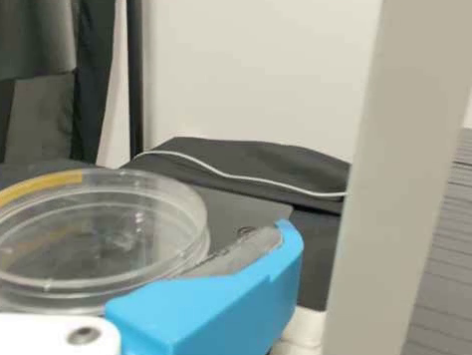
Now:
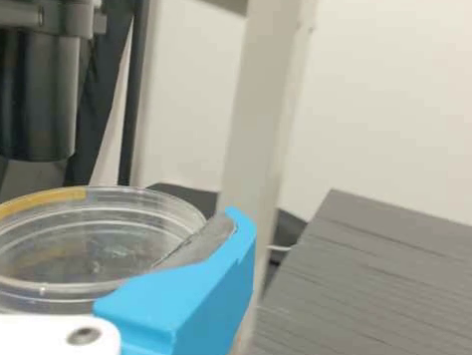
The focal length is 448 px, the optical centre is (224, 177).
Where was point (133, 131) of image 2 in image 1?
[140, 73]
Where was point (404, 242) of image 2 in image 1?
out of view
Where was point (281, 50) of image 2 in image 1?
out of view
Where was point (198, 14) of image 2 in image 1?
out of view
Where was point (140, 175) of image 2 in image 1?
[153, 123]
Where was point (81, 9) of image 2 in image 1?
out of view
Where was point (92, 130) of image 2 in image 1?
[93, 77]
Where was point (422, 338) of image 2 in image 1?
out of view
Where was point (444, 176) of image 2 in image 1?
out of view
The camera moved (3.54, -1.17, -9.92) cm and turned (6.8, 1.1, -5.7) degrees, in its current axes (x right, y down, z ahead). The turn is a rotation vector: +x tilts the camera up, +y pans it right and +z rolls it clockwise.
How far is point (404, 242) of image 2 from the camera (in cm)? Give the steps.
In image 1: out of view, so can't triangulate
Estimated depth ≈ 51.5 cm
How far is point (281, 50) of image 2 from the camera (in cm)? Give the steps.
In image 1: out of view, so can't triangulate
Estimated depth ≈ 17.9 cm
